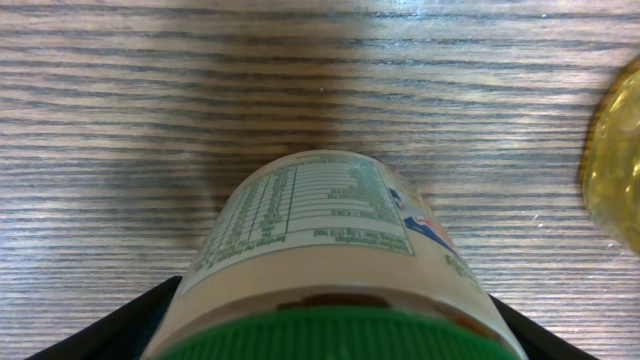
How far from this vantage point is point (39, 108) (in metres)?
0.090

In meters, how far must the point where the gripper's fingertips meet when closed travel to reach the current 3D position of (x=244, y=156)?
0.046

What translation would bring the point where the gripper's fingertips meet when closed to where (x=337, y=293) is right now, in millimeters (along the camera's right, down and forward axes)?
(3, -16, -45)

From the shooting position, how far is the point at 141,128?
0.302 ft

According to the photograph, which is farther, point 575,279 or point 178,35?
point 575,279

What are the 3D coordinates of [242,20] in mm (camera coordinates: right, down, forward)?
(-20, -40, 81)

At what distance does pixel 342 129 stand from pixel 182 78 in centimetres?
4.5

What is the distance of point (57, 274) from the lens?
112 mm

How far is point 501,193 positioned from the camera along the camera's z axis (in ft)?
0.331

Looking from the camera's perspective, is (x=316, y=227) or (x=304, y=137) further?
(x=304, y=137)

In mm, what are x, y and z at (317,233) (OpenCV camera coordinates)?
(-1, 10, 62)

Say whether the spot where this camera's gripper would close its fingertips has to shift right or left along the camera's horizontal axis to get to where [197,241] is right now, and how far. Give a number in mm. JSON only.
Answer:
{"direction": "left", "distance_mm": 40}

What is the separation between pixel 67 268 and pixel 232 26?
100mm

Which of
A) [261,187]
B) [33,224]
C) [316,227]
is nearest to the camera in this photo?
[316,227]

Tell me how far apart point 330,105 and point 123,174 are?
6.6 centimetres

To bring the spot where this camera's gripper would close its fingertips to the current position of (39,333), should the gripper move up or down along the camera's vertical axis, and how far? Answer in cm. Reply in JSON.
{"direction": "down", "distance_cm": 2.5}

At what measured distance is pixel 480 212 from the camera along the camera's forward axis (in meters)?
0.104

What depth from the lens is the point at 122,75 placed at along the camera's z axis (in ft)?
0.283

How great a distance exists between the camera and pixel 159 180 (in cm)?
9.8

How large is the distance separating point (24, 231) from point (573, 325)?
0.199 metres

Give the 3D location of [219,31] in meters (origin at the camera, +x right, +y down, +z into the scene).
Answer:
(-0.026, -0.038, 0.082)

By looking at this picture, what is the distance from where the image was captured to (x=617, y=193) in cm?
8.8

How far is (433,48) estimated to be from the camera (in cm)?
8.4

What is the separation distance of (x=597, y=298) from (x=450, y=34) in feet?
0.366

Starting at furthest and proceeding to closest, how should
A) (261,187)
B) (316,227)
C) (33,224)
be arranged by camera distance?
(33,224) > (261,187) > (316,227)

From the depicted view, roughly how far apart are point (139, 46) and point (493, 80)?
0.094 m
